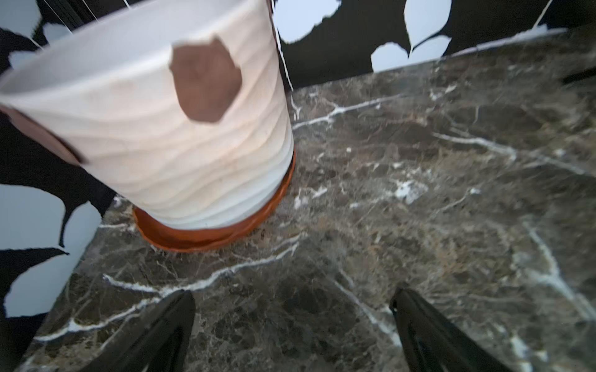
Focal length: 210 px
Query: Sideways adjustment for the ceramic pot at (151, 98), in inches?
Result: left 3.0 in
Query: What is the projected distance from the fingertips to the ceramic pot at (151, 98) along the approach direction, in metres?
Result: ~0.057 m
